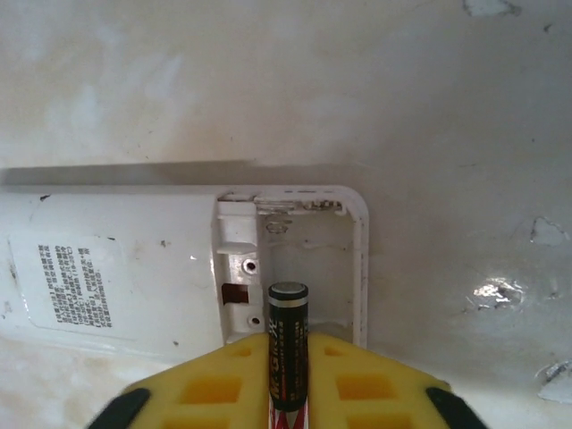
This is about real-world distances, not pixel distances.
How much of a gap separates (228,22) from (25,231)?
0.270 feet

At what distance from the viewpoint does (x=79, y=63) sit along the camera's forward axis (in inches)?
4.07

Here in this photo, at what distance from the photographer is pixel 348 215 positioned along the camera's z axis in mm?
94

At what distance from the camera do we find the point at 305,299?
0.277 feet

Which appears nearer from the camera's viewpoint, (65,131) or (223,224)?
(223,224)

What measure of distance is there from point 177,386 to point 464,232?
74mm

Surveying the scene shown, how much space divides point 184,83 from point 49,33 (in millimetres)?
46

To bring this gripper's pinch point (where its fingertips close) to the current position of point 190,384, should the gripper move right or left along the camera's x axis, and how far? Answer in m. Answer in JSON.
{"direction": "left", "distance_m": 0.020}

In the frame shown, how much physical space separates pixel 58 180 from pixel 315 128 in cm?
8.8

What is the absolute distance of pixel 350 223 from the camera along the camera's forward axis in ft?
0.310

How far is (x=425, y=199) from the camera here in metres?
0.088

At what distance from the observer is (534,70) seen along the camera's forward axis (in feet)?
0.249

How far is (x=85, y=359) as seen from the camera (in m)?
0.134

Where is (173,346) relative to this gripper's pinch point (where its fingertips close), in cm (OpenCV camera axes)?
(-3.2, 0.1, 0.5)

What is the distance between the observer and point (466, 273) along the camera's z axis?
0.296ft

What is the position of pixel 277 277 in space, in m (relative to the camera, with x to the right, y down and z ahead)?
(-0.003, 0.017, 0.102)

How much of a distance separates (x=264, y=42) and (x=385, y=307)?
0.254ft

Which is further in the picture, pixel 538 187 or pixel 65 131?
pixel 65 131

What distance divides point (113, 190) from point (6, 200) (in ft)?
0.110

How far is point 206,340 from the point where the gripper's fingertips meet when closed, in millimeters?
22

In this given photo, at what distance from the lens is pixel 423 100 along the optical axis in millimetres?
83

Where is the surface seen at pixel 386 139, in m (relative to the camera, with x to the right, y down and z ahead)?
(0.025, -0.019, 0.087)

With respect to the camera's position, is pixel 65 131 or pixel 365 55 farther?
pixel 65 131

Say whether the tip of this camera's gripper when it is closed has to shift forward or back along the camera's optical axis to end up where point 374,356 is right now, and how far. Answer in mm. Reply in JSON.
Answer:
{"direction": "back", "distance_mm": 18}

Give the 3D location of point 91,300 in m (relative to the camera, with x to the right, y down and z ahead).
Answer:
(-0.057, 0.024, 0.101)
